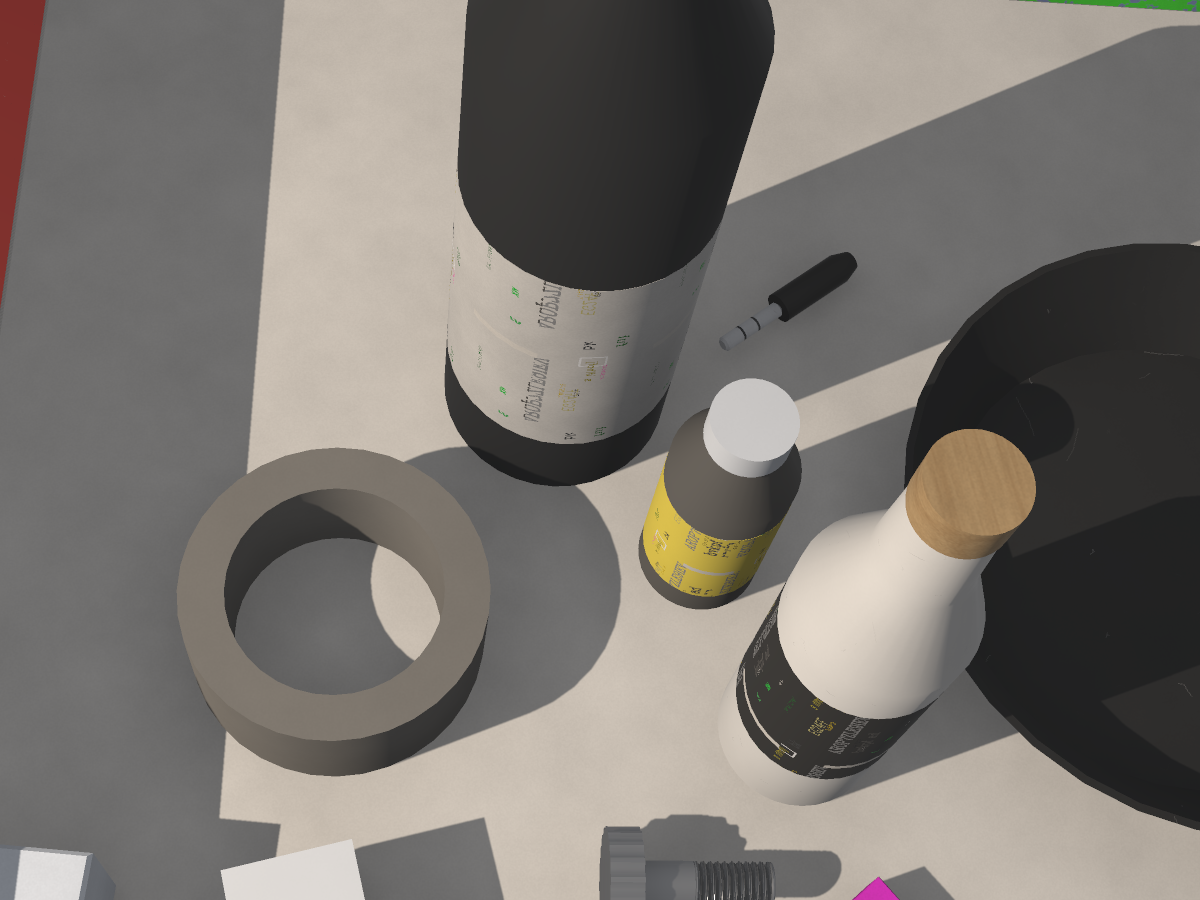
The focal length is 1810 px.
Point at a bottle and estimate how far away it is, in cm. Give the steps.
Position in the image: (722, 495)
Edges: (664, 465), (782, 521)
Span in the image = √((782 − 664)² + (521 − 465)²) = 131 px
Actual span ≈ 4.5 cm
Distance from the camera = focal length × actual span ÷ span in the image = 1810 × 4.5 ÷ 131 = 62.2 cm
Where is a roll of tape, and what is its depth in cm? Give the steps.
Position in the image: (293, 520)
Edges: (318, 774), (345, 448)
Span in the image = √((345 − 318)² + (774 − 448)²) = 327 px
Actual span ≈ 11.6 cm
Distance from the camera = focal length × actual span ÷ span in the image = 1810 × 11.6 ÷ 327 = 64.2 cm
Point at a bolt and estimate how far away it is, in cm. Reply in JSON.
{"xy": [675, 876], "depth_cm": 62.1}
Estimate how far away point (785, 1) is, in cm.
81.5
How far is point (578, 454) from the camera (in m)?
0.679
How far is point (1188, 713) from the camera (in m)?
0.690
